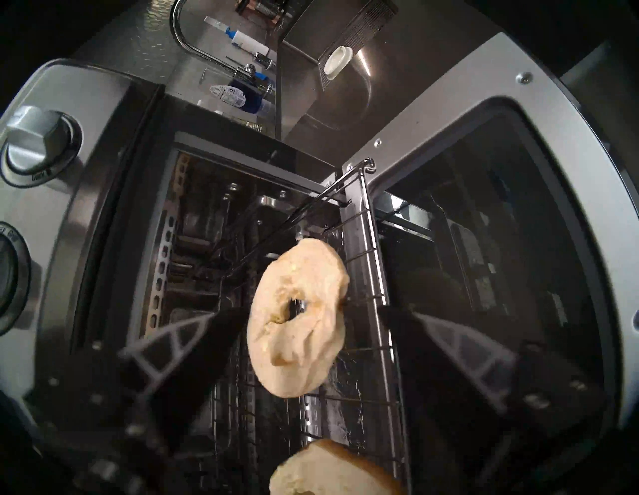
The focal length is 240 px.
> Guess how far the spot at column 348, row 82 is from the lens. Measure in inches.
16.1 inches.
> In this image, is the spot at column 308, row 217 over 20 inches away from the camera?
No.
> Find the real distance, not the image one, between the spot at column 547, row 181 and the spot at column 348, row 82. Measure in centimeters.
40.2 centimeters.
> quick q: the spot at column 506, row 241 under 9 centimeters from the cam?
No.
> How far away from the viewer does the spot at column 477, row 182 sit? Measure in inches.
6.9 inches.
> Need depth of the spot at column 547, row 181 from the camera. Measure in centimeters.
10.9 centimeters.
